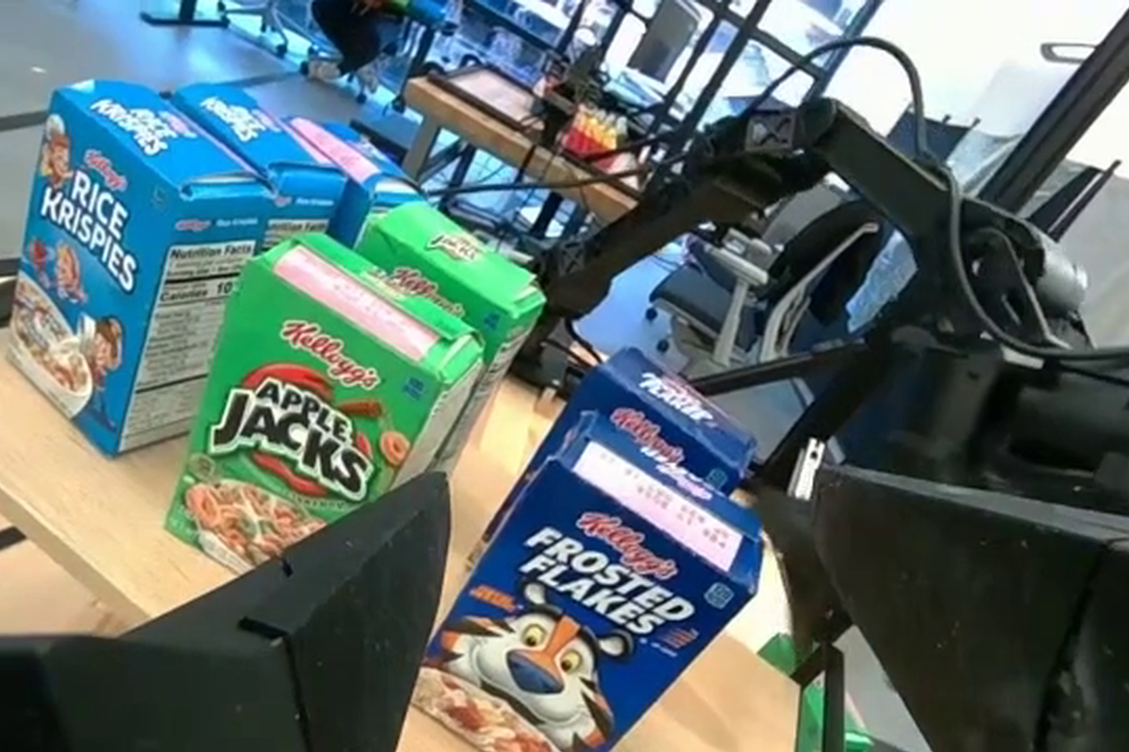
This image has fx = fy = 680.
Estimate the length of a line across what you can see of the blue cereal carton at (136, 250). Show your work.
Actual span ≈ 13.4 cm
Edges: (91, 441), (171, 106)
Span in the image = √((171 − 91)² + (441 − 106)²) = 344 px
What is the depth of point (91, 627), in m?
0.361
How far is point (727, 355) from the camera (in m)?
2.604
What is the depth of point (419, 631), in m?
0.090
